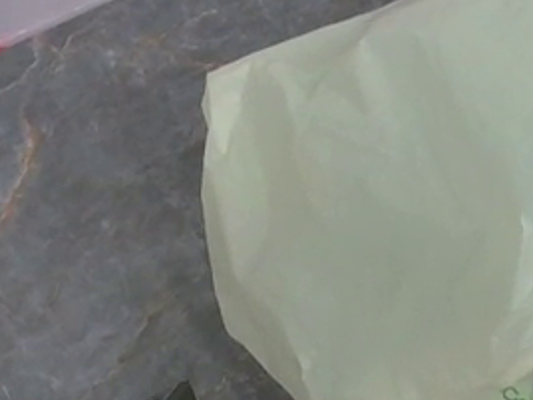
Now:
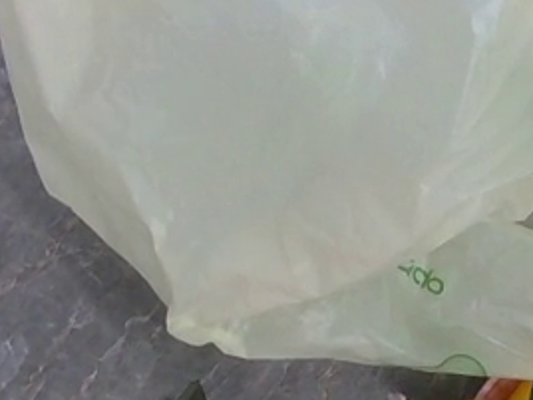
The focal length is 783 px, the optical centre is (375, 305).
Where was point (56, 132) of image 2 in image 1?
[237, 290]
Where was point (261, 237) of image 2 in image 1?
[379, 371]
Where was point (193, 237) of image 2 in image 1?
[330, 370]
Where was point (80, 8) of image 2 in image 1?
[259, 206]
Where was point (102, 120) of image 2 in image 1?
[269, 283]
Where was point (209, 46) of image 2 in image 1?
[346, 233]
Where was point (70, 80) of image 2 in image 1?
[249, 255]
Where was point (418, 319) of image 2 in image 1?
out of view
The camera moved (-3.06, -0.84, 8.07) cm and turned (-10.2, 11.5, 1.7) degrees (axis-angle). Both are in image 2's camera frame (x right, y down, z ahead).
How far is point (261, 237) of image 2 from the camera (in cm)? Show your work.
Match in image 1: (379, 371)
Lens distortion: small
With the camera's turn undone = (379, 371) rotated by (10.2, -11.5, -1.7) degrees = (219, 233)
Shift in x = 219 - 261 = -42 px
Pixels from centre = 219 - 375 = -156 px
Depth = (focal length * move right - pixels from centre * move ahead) / shift = (783 * (-3.06) - (-156) * 8.07) / (-42) = (-2395.98 - (-1258.92)) / (-42) = -1137.06 / (-42) = 27.1 cm
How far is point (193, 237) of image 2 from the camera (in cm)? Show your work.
Match in image 1: (330, 370)
Lens distortion: small
With the camera's turn undone = (330, 370) rotated by (10.2, -11.5, -1.7) degrees = (168, 233)
Shift in x = 168 - 193 = -25 px
Pixels from centre = 168 - 375 = -207 px
Depth = (focal length * move right - pixels from centre * move ahead) / shift = (783 * (-3.06) - (-207) * 8.07) / (-25) = (-2395.98 - (-1670.49)) / (-25) = -725.49 / (-25) = 29.0 cm
